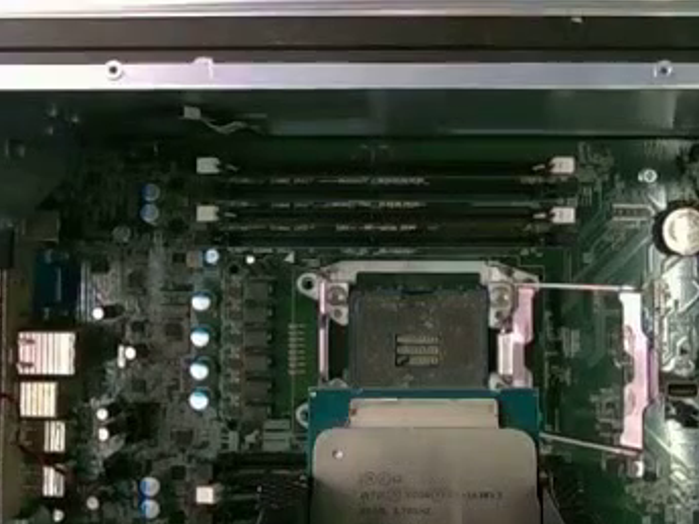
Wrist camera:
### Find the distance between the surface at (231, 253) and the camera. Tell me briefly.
Approximately 35.0 cm.

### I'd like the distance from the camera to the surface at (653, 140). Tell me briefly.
Looks like 34.1 cm.

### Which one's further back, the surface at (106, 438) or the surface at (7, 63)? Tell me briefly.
The surface at (106, 438) is deeper.

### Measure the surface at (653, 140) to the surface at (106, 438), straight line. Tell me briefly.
The distance is about 26.4 cm.

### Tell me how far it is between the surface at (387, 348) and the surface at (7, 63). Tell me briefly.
Best guess: 19.6 cm.

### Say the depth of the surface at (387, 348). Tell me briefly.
The depth is 34.5 cm.

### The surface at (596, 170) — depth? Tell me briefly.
34.2 cm.

